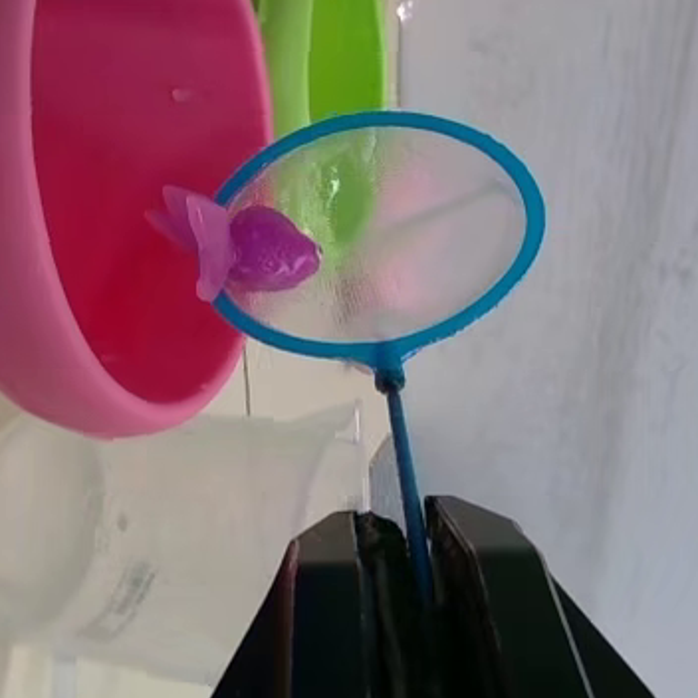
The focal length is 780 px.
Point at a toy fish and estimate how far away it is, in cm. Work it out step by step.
Position in the image: (250, 250)
Edge pixels: (170, 239), (316, 271)
Size in the image = √((316 − 170)² + (271 − 239)²) = 149 px
Physical size ≈ 3.1 cm
Distance = focal length × physical size / size in the image = 780 × 3.1 / 149 = 16.2 cm
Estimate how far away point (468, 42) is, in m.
0.715
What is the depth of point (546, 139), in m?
0.729
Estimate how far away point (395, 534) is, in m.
0.087
